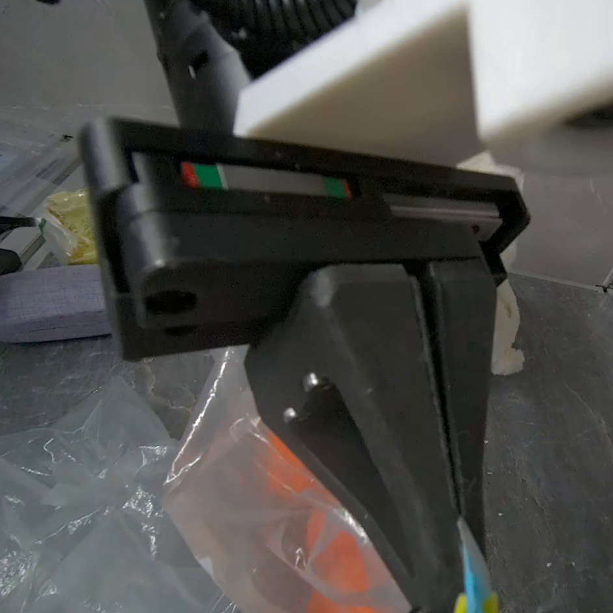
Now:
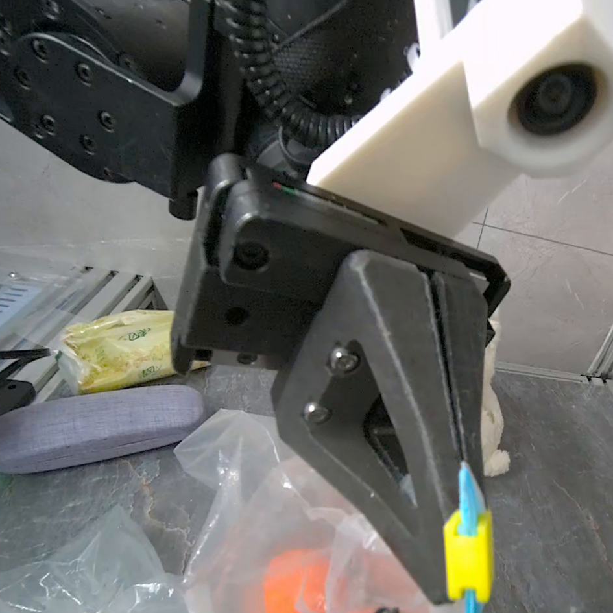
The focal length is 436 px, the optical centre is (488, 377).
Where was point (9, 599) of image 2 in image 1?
[14, 462]
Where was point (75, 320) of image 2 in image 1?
[58, 190]
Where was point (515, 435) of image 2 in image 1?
[528, 338]
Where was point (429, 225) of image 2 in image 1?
moved
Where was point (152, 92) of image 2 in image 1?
moved
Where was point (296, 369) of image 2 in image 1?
moved
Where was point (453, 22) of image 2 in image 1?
moved
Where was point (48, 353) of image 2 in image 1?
[32, 222]
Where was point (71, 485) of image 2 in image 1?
[68, 357]
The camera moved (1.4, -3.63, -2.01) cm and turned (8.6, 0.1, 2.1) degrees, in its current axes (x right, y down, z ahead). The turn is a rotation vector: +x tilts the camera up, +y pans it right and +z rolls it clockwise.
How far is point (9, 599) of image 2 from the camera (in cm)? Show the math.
Same point in image 1: (14, 462)
Lens distortion: small, but non-square pixels can throw off triangulation
Depth by eye ≈ 30.8 cm
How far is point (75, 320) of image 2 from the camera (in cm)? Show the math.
Same point in image 1: (58, 190)
Lens distortion: small, but non-square pixels can throw off triangulation
Depth by eye ≈ 51.4 cm
